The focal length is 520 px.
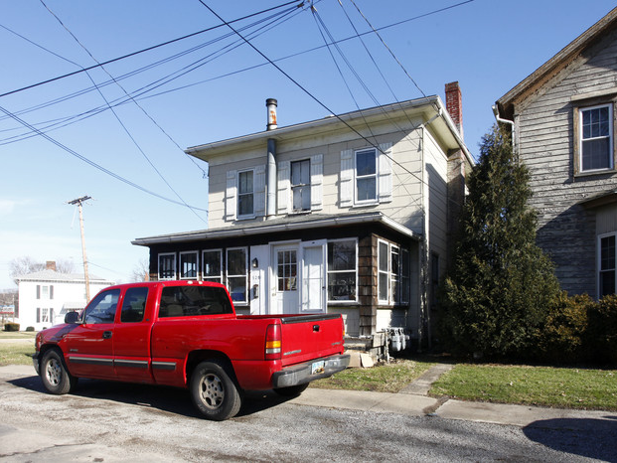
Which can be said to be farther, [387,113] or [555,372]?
[387,113]

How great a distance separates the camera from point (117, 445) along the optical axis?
18.5 ft

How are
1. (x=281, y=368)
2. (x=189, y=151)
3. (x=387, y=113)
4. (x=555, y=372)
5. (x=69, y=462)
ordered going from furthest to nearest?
(x=189, y=151) → (x=387, y=113) → (x=555, y=372) → (x=281, y=368) → (x=69, y=462)

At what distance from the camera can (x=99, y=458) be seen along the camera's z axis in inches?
203

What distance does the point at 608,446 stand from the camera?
540 cm

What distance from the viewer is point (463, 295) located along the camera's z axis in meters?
11.5

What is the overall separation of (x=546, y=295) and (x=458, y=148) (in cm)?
794

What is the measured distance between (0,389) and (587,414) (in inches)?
378

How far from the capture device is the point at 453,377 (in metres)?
9.55

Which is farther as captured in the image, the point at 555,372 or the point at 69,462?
the point at 555,372

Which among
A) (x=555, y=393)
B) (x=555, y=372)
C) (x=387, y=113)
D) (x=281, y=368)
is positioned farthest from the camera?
(x=387, y=113)

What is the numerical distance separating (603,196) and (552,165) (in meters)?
2.06

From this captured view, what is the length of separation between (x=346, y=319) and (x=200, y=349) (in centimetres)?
588

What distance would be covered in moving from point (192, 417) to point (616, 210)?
10.3 metres

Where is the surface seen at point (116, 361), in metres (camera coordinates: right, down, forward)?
(-2.86, 1.93, 7.79)

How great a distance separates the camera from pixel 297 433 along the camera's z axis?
6.11 metres

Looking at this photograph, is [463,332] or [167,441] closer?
[167,441]

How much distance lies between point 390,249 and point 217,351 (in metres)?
7.27

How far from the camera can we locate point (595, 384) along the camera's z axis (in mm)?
8451

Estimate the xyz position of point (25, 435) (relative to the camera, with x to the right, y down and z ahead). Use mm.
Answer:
(-3281, 2366, 6070)

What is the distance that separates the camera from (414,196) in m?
14.4

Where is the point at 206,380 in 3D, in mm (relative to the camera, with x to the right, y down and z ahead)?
(-1351, 1961, 6894)

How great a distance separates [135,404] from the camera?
7.98m
